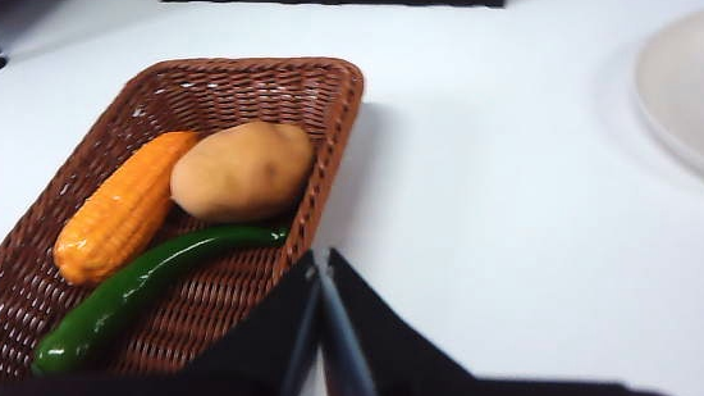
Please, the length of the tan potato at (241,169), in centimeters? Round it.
9 cm

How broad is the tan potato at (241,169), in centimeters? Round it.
6 cm

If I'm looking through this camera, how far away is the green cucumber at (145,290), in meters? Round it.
0.34 m

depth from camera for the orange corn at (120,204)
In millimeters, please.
367 mm

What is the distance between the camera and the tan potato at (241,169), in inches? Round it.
14 in

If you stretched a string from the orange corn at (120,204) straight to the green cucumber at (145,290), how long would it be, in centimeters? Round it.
6 cm

